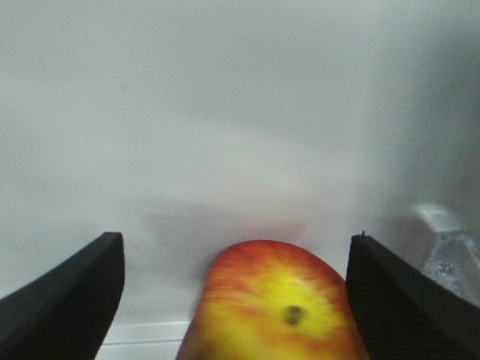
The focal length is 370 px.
**Compute the distance between the fingertips and the apple. In meters, please. Digits only.**
0.026

